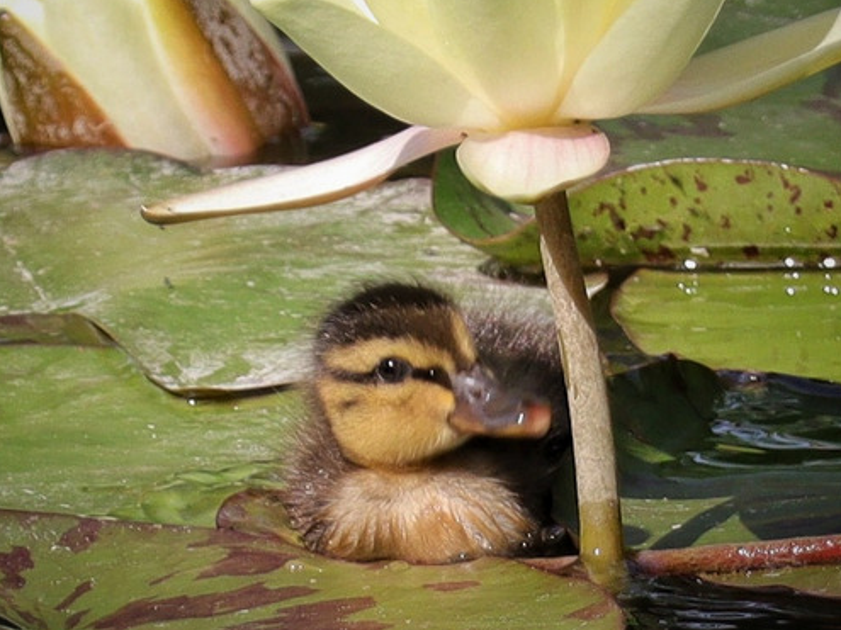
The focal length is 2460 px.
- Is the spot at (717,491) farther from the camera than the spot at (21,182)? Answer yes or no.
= No
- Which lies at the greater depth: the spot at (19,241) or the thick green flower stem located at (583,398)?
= spot at (19,241)
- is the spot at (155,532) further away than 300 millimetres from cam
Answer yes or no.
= Yes
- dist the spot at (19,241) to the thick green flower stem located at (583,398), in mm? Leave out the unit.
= 171
